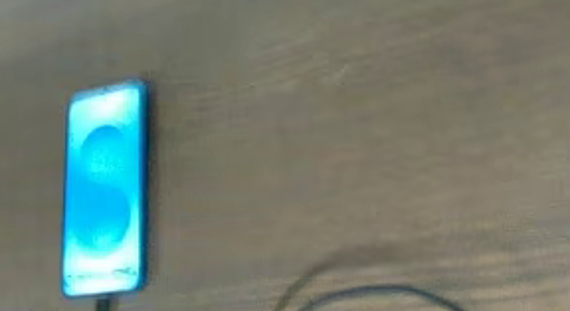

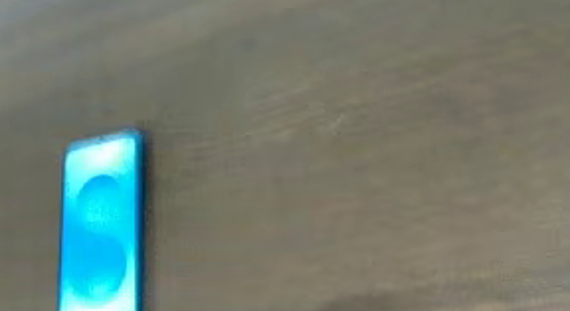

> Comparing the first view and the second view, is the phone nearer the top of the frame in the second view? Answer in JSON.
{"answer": "no"}
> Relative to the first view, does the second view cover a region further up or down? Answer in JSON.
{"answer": "up"}
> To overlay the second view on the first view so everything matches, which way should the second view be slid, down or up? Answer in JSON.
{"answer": "up"}
